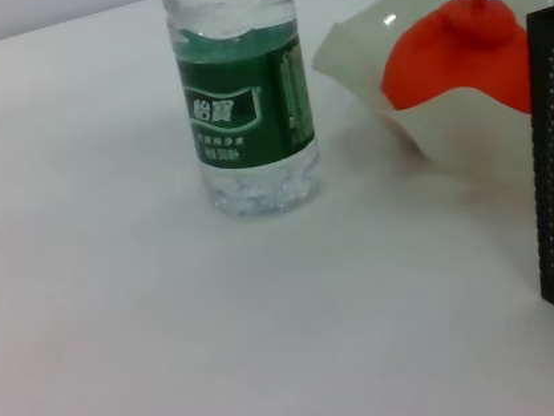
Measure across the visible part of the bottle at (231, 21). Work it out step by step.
Real size ~ 5.7 cm
Endpoints: (171, 33), (293, 9)
Apparent size = sqrt((293 - 171)**2 + (33 - 9)**2) = 124 px
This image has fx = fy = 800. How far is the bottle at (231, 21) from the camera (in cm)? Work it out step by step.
Depth = focal length * real size / apparent size = 800 * 5.7 / 124 = 36.8 cm
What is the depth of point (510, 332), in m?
0.289
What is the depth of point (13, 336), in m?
0.332
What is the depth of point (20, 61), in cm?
71.3
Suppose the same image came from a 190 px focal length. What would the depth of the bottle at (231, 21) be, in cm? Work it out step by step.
Depth = focal length * real size / apparent size = 190 * 5.7 / 124 = 8.7 cm
